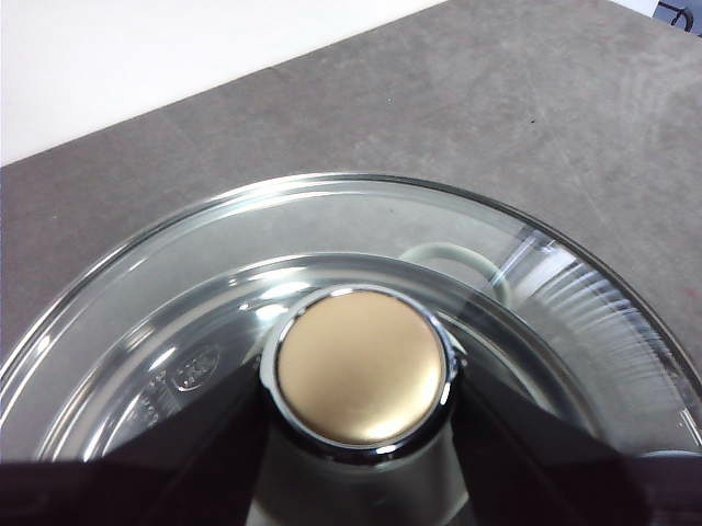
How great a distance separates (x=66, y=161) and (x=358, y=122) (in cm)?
31.7

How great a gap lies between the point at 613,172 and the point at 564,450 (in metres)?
0.525

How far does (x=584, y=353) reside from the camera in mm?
167

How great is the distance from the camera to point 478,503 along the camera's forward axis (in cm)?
10.2

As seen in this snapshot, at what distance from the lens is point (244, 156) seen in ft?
1.767

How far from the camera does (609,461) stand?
0.062 metres

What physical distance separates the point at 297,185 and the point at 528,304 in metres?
0.100

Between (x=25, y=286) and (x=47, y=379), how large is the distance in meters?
0.327

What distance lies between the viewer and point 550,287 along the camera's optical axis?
180mm

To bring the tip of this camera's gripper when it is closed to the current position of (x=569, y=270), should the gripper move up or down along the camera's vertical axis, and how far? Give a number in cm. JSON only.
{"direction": "up", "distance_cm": 2.5}

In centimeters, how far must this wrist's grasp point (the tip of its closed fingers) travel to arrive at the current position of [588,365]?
8.3

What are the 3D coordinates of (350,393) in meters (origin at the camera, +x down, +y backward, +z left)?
(0.026, -0.101, 0.002)

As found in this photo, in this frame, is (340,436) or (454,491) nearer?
(340,436)

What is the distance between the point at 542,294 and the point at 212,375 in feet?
0.387

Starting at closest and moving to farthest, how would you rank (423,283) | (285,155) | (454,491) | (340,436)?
(340,436) → (454,491) → (423,283) → (285,155)

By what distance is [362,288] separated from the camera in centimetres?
11.8

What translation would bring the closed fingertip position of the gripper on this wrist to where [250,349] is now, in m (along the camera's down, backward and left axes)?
(0.002, -0.036, 0.037)

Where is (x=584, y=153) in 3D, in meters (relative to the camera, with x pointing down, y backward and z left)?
(-0.121, -0.550, -0.247)

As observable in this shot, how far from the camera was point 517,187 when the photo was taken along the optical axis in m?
0.514

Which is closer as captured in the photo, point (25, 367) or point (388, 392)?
point (388, 392)

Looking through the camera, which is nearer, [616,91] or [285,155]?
[285,155]

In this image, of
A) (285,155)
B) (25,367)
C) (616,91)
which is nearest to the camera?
(25,367)

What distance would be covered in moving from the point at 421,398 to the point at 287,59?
0.652 m

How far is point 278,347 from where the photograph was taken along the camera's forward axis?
109mm

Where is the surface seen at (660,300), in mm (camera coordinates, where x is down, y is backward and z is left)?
(32, -425, -256)

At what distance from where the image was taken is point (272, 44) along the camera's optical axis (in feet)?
2.096

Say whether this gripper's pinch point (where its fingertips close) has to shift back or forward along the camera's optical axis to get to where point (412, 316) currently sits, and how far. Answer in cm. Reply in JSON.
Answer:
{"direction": "back", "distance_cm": 2.0}
